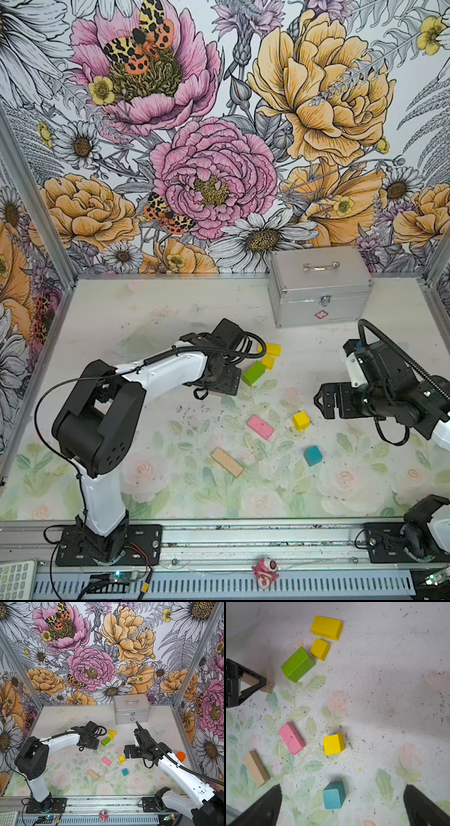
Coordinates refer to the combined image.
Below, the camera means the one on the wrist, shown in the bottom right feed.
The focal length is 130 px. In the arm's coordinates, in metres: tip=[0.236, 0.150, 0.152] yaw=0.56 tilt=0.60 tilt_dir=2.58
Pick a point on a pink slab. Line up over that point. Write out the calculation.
Pink slab: pixel (292, 738)
Spot straight below the gripper: (364, 755)
Offset right in the picture ≈ -0.144 m
Offset up in the picture ≈ 0.028 m
Picture right, in the arm's axes = (cos(yaw), sin(yaw)) = (cos(0.56), sin(0.56)) = (0.847, 0.531)
Picture up, in the arm's axes = (-sin(yaw), cos(yaw)) = (-0.531, 0.847)
Move = offset right × picture right + offset up × picture up = -0.144 × (0.847, 0.531) + 0.028 × (-0.531, 0.847) = (-0.137, -0.053) m
Target = tip + move = (0.236, 0.150) + (-0.137, -0.053) = (0.099, 0.097) m
Distance to move = √((-0.137)² + (-0.053)²) = 0.147 m
Lined up to begin with (within 0.02 m)? 0.147 ≥ 0.02, so no
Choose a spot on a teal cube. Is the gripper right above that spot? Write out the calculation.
Teal cube: pixel (334, 795)
Spot straight below the gripper: (364, 755)
Offset right in the picture ≈ -0.047 m
Offset up in the picture ≈ -0.059 m
Picture right, in the arm's axes = (cos(yaw), sin(yaw)) = (cos(0.56), sin(0.56)) = (0.847, 0.531)
Picture up, in the arm's axes = (-sin(yaw), cos(yaw)) = (-0.531, 0.847)
Move = offset right × picture right + offset up × picture up = -0.047 × (0.847, 0.531) + (-0.059) × (-0.531, 0.847) = (-0.008, -0.075) m
Target = tip + move = (0.236, 0.150) + (-0.008, -0.075) = (0.228, 0.075) m
Distance to move = √((-0.008)² + (-0.075)²) = 0.075 m
Lined up (within 0.02 m)? 0.075 ≥ 0.02, so no
